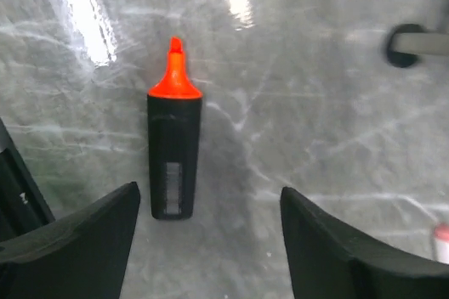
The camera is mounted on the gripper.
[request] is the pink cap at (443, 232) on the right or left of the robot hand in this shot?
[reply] right
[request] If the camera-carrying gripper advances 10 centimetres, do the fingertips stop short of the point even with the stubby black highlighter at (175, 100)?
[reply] nope
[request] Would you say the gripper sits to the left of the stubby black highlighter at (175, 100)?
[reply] nope
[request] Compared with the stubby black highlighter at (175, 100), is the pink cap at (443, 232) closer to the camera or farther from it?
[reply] farther
